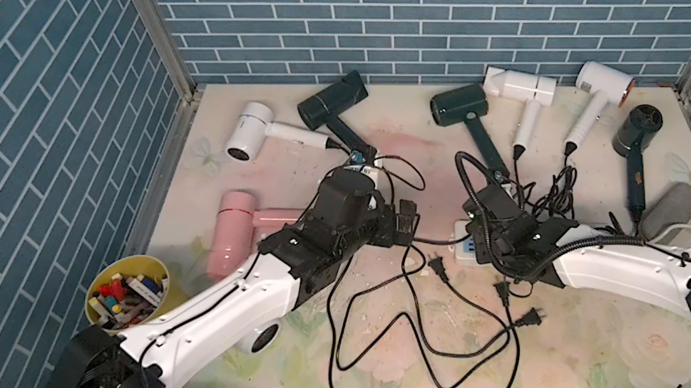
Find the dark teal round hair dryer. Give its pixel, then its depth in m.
(642, 121), 1.027 m
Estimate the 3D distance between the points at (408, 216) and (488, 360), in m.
0.288
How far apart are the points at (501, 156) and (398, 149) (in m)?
0.218
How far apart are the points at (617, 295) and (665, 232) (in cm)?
42.9
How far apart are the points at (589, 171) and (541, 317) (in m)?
0.343
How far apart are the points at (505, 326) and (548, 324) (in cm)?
7.2
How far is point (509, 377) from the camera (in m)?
0.830
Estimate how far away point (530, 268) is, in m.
0.650
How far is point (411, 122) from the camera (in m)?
1.165
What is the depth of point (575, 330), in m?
0.880
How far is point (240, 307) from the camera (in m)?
0.521
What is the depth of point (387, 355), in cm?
85.0
